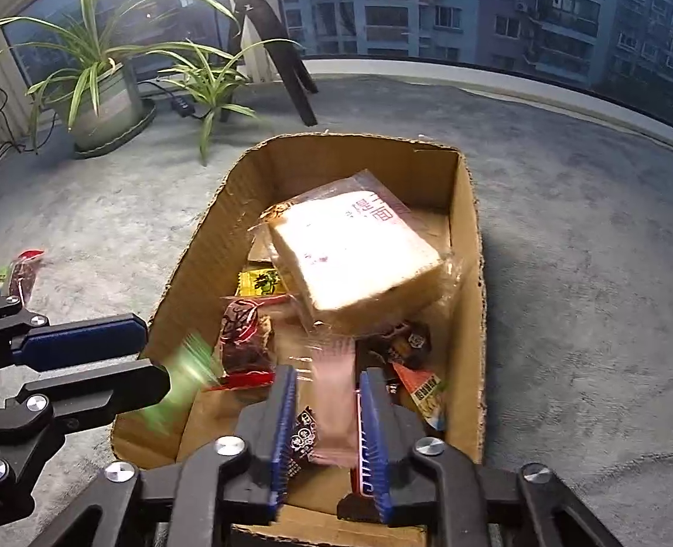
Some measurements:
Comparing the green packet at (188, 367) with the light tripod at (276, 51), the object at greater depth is the light tripod.
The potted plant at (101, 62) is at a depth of 34.6 cm.
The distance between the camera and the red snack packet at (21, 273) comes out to 28.1 cm.
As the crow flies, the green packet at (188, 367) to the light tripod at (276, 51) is 33.6 cm.
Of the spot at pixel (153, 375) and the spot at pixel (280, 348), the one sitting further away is the spot at pixel (280, 348).
